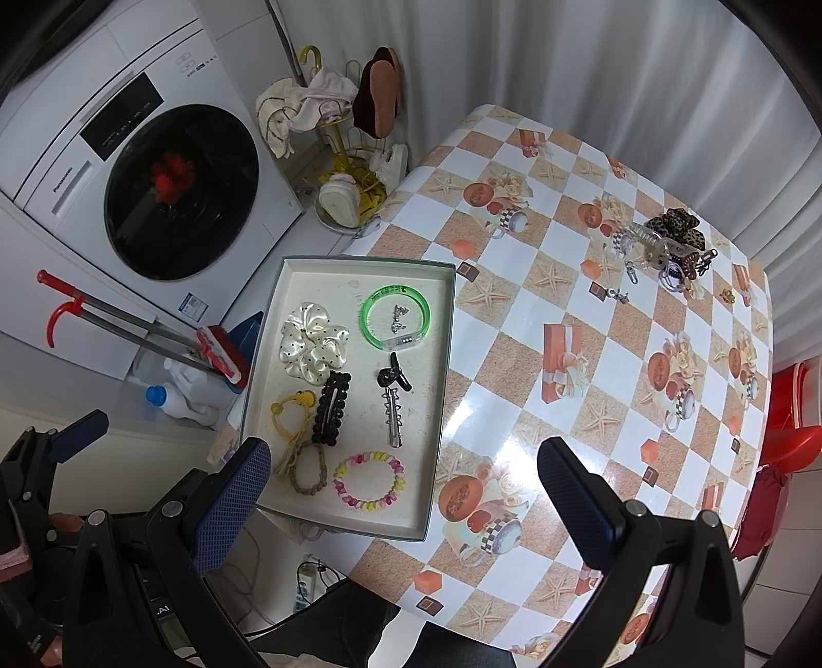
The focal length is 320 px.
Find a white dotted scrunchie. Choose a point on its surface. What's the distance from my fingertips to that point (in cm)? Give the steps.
Where the fingertips would meet: pixel (405, 438), depth ≈ 12.9 cm
White dotted scrunchie: pixel (311, 342), depth ≈ 32.8 cm
Ahead = object depth - fingertip depth = 32.8 - 12.9 = 19.9 cm
Right of the fingertips ≈ -9.9 cm
Down from the fingertips ≈ -4.5 cm
Total distance = √(ahead² + right² + down²) = √(19.9² + (-9.9)² + (-4.5)²) = 22.7 cm
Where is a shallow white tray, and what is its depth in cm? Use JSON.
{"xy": [329, 278], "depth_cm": 38.3}
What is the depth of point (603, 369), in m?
0.33
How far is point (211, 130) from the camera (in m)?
0.56
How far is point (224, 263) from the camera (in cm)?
88.5
